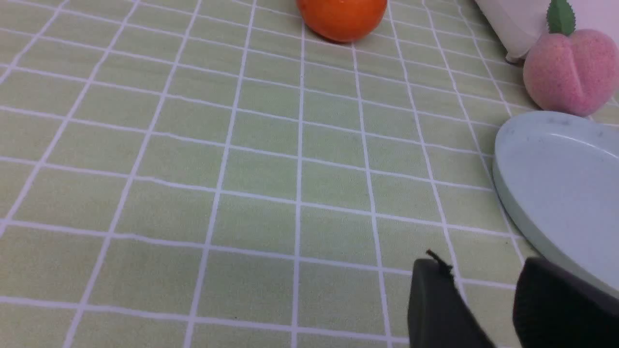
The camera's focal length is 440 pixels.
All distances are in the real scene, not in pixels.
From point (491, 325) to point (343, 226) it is ten centimetres.
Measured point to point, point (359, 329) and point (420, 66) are twenty-seven centimetres apart.
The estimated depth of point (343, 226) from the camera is twenty-six centimetres.
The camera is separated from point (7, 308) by nineteen centimetres.
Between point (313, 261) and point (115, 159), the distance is thirteen centimetres.
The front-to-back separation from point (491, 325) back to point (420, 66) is seventeen centimetres.
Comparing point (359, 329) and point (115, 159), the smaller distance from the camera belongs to point (359, 329).
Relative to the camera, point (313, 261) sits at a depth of twenty-four centimetres.
